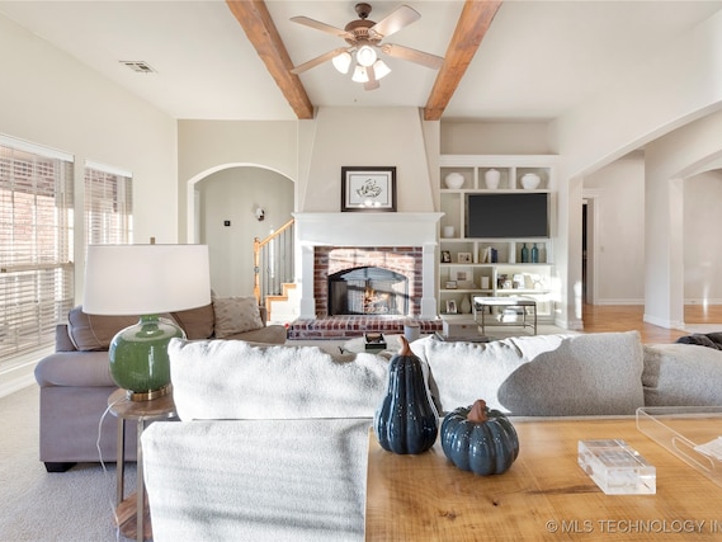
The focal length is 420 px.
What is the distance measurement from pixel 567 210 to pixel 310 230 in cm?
353

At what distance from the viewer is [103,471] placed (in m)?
2.23

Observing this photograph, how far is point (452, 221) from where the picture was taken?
628 cm

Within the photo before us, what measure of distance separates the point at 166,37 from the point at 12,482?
3.50 m

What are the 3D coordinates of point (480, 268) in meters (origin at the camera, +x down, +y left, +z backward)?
(-0.04, -1.79, -6.28)

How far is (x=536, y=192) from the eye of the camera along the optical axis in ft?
19.5

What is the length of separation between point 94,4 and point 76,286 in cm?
261

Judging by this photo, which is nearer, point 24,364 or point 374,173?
point 24,364

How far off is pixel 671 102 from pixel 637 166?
4.50m

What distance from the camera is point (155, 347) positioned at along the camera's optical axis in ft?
5.40

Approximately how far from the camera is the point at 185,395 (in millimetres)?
1308

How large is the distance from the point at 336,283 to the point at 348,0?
3406 millimetres

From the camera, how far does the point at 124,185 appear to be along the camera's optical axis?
5233mm

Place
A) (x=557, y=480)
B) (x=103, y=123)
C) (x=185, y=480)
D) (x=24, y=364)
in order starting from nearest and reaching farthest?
1. (x=557, y=480)
2. (x=185, y=480)
3. (x=24, y=364)
4. (x=103, y=123)

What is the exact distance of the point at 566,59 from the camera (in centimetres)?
408

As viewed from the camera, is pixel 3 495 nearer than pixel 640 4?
Yes

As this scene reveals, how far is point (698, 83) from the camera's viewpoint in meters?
3.49

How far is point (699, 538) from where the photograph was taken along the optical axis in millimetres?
624

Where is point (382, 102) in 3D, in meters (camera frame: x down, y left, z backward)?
(-2.10, -0.27, -5.24)

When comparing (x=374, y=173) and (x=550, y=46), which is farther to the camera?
(x=374, y=173)

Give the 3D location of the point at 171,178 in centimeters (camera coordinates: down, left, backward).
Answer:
(-133, 270, -610)

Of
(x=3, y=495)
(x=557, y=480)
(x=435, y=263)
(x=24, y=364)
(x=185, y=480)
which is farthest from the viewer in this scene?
(x=435, y=263)

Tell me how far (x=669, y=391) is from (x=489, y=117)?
5337 millimetres
